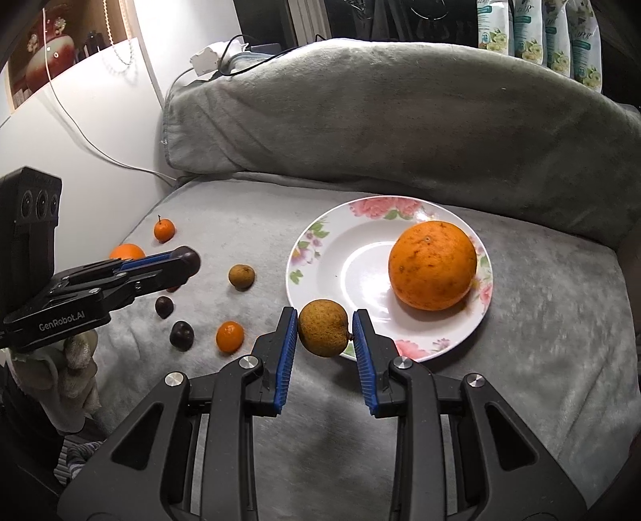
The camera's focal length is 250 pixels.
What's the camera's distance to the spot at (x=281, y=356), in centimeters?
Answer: 8.4cm
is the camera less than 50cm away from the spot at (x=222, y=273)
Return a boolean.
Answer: true
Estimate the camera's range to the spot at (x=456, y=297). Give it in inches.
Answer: 6.0in
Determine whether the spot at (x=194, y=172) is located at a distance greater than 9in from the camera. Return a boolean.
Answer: true
